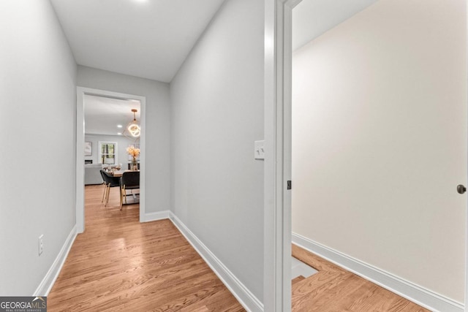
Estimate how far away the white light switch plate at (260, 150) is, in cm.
126.5
